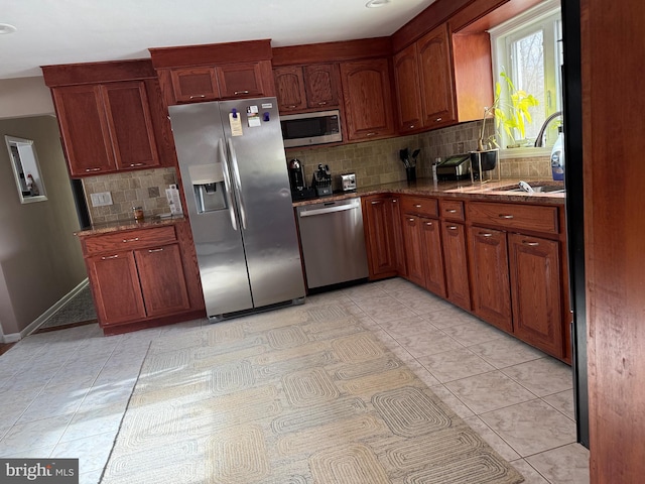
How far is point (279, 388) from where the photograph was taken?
2.40 metres

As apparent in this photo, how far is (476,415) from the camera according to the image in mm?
1931

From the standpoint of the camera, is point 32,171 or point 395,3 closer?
point 395,3

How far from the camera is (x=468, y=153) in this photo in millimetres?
3672

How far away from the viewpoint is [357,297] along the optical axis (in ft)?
12.4

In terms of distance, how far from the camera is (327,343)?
9.61 feet

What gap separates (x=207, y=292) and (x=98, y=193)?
4.99 feet

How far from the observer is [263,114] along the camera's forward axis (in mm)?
3502

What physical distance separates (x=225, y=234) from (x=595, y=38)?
123 inches

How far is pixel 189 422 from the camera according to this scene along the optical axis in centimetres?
216

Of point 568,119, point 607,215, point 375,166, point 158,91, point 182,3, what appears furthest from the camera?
point 375,166

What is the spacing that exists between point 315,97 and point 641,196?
361 centimetres

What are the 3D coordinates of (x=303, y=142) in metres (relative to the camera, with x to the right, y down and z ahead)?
(-0.17, -0.92, 4.00)

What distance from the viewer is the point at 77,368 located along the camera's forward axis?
3.09 metres

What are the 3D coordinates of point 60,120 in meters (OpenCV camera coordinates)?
(-2.22, -1.03, 3.65)

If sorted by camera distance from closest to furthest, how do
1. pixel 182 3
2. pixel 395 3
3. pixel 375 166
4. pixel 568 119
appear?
1. pixel 568 119
2. pixel 182 3
3. pixel 395 3
4. pixel 375 166

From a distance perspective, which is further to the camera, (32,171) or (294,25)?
(32,171)

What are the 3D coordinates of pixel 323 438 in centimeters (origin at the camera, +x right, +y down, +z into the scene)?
(0, 87, 191)

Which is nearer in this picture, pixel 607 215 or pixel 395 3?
pixel 607 215

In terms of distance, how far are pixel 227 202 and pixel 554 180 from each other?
93.1 inches

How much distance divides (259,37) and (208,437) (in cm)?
297

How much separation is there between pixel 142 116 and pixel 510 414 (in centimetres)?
358

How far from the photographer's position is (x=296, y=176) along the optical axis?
162 inches
